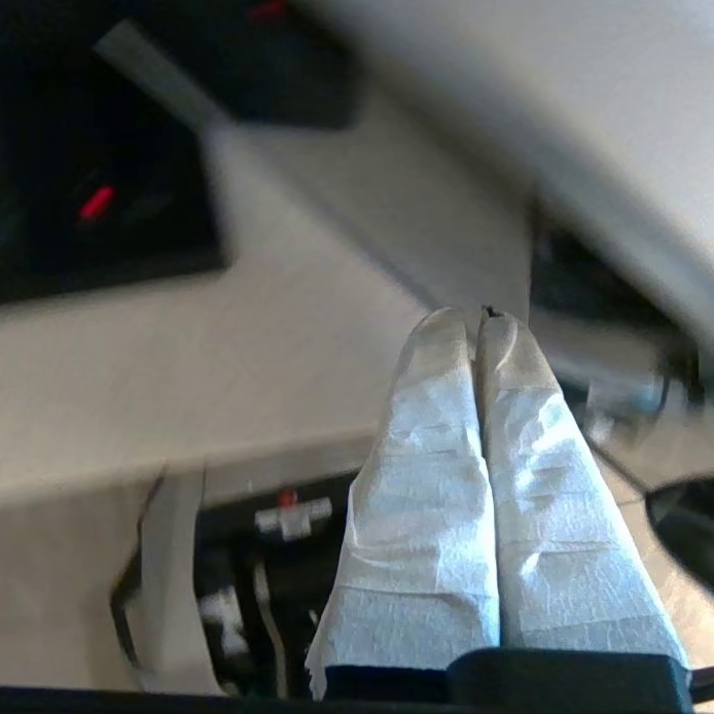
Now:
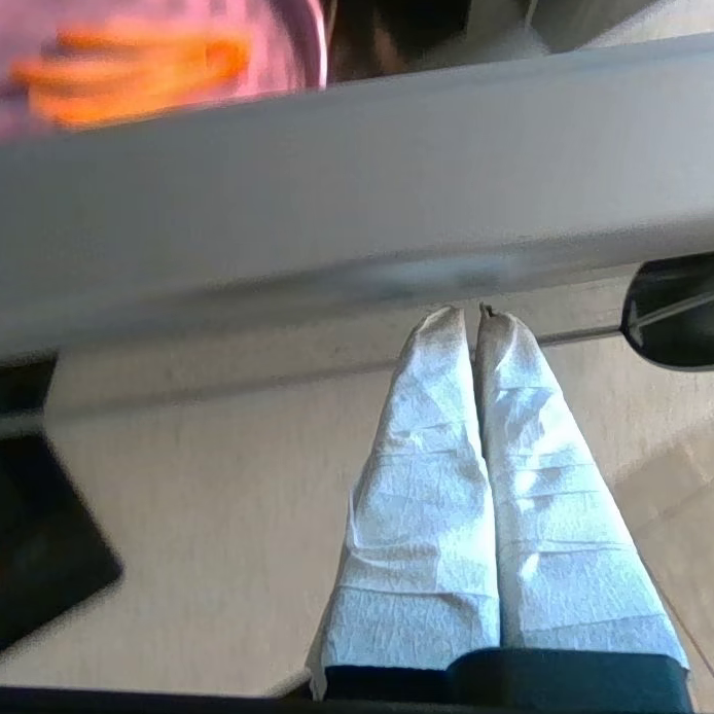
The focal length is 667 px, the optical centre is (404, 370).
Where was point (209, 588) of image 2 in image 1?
[300, 317]
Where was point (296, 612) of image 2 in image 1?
[373, 373]
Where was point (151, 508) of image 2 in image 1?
[276, 218]
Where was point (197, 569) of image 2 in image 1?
[296, 293]
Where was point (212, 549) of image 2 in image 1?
[318, 281]
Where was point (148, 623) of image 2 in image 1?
[230, 326]
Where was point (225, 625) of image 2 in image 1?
[303, 357]
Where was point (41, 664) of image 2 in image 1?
[113, 321]
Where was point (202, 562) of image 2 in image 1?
[304, 289]
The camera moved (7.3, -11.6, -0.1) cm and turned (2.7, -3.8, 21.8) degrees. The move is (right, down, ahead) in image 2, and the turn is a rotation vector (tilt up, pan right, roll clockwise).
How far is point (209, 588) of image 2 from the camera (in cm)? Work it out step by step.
Same point in image 1: (300, 317)
Lens distortion: small
Without the rotation = (300, 317) rotated by (-2.7, 3.8, -21.8) degrees = (338, 382)
Parallax in y = 382 - 588 = -206 px
Pixels from centre = 382 - 370 = 12 px
Depth = (focal length · move down - pixels from centre · move ahead) / parallax = (667 · (-11.6) - 12 · (-0.1)) / (-206) = (-7737.2 - (-1.2)) / (-206) = -7736 / (-206) = 37.6 cm
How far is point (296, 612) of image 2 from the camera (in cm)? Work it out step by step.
Same point in image 1: (373, 373)
Lens distortion: small
Without the rotation = (373, 373) rotated by (-2.7, 3.8, -21.8) degrees = (425, 407)
Parallax in y = 407 - 612 = -205 px
Pixels from centre = 407 - 370 = 37 px
Depth = (focal length · move down - pixels from centre · move ahead) / parallax = (667 · (-11.6) - 37 · (-0.1)) / (-205) = (-7737.2 - (-3.7)) / (-205) = -7733.5 / (-205) = 37.7 cm
